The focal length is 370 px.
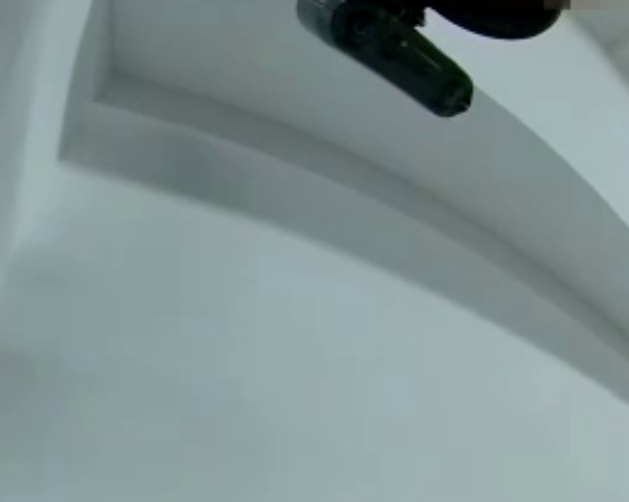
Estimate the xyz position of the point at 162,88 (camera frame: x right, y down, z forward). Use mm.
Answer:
(-164, -196, 412)

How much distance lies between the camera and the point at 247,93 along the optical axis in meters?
0.430

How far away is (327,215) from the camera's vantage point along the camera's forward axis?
42.9 centimetres

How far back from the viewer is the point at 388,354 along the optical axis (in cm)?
38.6

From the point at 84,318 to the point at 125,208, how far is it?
0.375 ft

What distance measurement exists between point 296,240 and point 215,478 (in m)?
0.248

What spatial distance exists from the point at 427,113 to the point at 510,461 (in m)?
0.424

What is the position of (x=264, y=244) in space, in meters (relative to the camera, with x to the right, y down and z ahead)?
(-0.049, -0.007, 0.374)

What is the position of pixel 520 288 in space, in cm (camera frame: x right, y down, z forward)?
(31.4, 4.3, 55.8)

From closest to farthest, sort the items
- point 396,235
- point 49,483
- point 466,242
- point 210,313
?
1. point 49,483
2. point 210,313
3. point 396,235
4. point 466,242

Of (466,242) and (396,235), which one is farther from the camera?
(466,242)

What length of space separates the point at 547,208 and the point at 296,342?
0.402m

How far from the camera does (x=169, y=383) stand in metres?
0.271

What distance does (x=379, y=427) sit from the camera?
34.2 cm

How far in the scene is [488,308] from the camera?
49.9cm

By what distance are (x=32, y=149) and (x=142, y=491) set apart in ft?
0.988

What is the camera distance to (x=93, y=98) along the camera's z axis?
1.189 ft

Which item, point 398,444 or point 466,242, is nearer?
point 398,444

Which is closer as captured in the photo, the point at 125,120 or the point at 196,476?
the point at 196,476

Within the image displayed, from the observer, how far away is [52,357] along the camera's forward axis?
0.236 m

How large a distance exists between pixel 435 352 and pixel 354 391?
0.124m

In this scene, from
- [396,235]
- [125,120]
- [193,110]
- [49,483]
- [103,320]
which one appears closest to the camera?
[49,483]

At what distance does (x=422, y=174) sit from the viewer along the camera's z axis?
0.507 m
